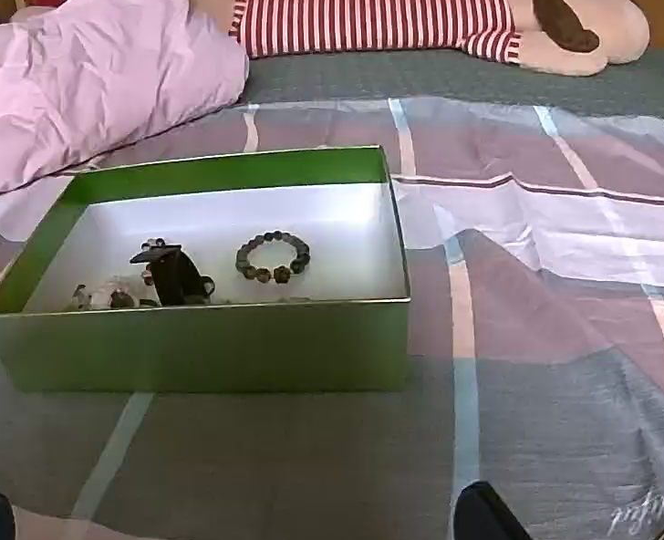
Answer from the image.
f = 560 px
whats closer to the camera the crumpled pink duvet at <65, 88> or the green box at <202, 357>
the green box

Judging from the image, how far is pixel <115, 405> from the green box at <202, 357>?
2.9 inches

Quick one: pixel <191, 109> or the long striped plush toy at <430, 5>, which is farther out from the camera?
the long striped plush toy at <430, 5>

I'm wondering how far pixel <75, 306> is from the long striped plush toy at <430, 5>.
33.3 inches

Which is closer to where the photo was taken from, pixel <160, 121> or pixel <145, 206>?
pixel <145, 206>

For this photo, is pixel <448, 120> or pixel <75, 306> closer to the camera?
pixel <75, 306>

